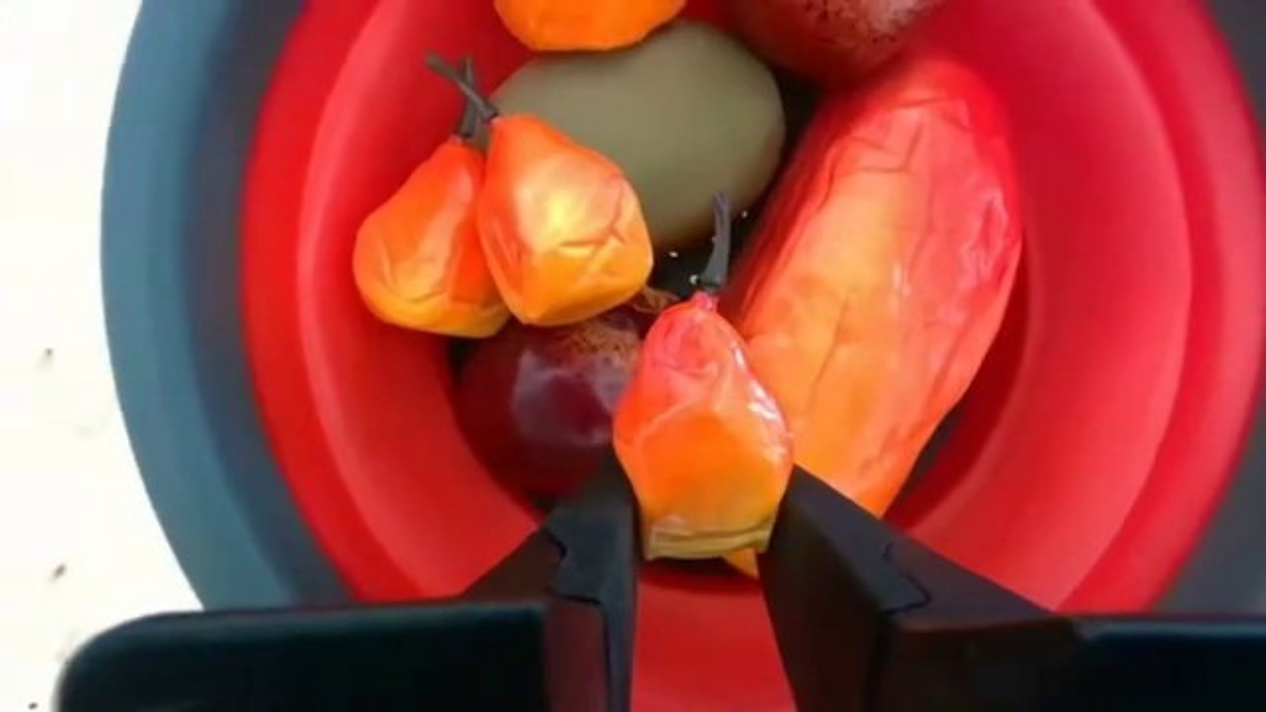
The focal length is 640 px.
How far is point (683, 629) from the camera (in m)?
0.13
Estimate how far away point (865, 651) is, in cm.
6.5
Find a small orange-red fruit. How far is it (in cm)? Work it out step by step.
Location: (701, 430)
Edges: (666, 312), (733, 550)
Apparent size = √((733 − 666)² + (550 − 312)²) = 247 px
True size ≈ 3.6 cm
Distance = focal length × true size ÷ apparent size = 640 × 3.6 ÷ 247 = 9.3 cm
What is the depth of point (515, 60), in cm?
12.4
